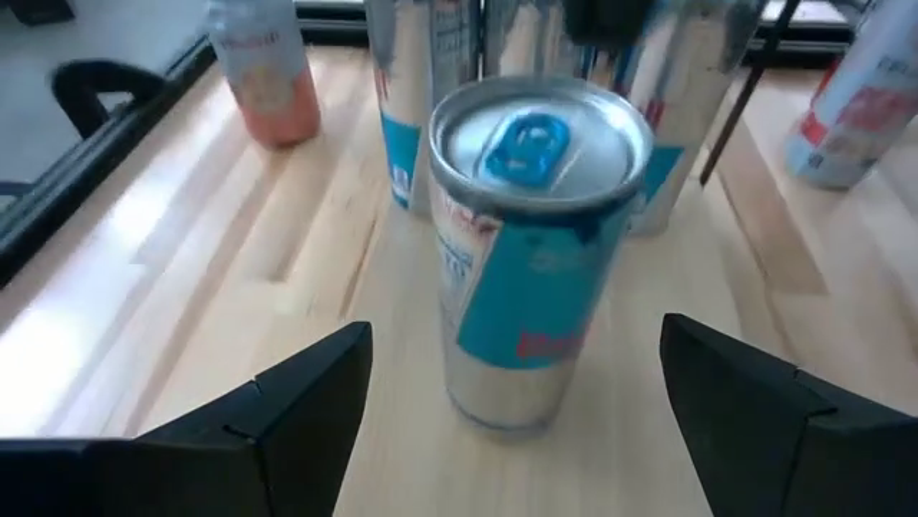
1. What's the along-axis gap between the gripper tips and the can at pixel (542, 141)? Tell me briefly.
Approx. 21 millimetres.
2. Estimate the sideways and vertical offset of the can at pixel (542, 141) from the gripper's line of sight. Tell me briefly.
Roughly 10 millimetres to the right and 44 millimetres up.
